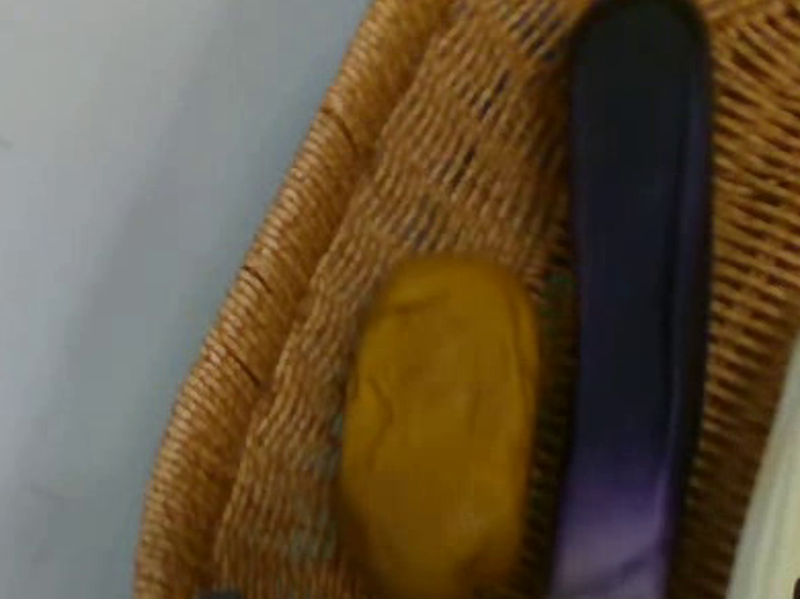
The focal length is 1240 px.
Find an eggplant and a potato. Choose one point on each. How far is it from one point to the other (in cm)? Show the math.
Eggplant: pixel (638, 296), depth ≈ 32.0 cm
Potato: pixel (437, 427), depth ≈ 30.5 cm
Difference across the image ≈ 6.3 cm
Depth difference = 32.0 - 30.5 = 1.5 cm
Total distance = √(difference across the image² + depth difference²) = √(6.3² + 1.5²) = 6.5 cm
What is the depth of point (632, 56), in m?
0.334
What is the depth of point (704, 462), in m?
0.335
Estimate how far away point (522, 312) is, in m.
0.315
